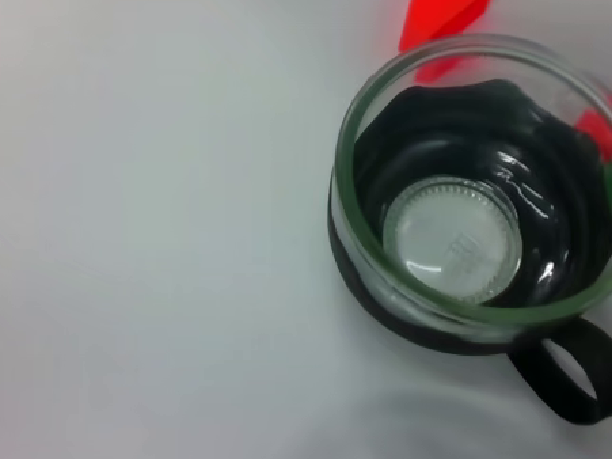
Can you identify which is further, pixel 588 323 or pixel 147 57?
pixel 147 57

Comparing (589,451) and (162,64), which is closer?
(589,451)

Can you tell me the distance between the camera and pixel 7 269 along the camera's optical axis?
0.230 metres

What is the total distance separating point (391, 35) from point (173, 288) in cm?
10.8

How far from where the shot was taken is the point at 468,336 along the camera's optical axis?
19.7cm

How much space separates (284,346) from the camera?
8.91 inches

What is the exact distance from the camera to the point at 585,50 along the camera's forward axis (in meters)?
0.267

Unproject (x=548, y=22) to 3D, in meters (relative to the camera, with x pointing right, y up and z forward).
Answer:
(0.079, 0.067, 0.271)

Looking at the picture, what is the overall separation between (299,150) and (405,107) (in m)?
0.041

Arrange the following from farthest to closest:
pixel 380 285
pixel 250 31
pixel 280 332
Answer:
pixel 250 31
pixel 280 332
pixel 380 285

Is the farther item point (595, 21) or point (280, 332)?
point (595, 21)

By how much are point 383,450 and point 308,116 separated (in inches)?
4.01

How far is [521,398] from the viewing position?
225mm

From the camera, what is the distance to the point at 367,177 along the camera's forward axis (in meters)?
0.225

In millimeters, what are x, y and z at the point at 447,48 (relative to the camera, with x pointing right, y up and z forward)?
(36, 46, 211)

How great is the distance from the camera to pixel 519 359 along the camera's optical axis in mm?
220

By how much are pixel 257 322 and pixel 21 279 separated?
6.7 centimetres

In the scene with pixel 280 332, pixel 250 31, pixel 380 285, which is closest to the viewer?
pixel 380 285

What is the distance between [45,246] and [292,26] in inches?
4.08

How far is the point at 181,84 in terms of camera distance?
25.5 cm

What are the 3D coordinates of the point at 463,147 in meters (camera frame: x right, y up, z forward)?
(0.045, 0.023, 0.236)

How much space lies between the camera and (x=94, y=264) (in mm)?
232

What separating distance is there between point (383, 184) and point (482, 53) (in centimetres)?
4.5
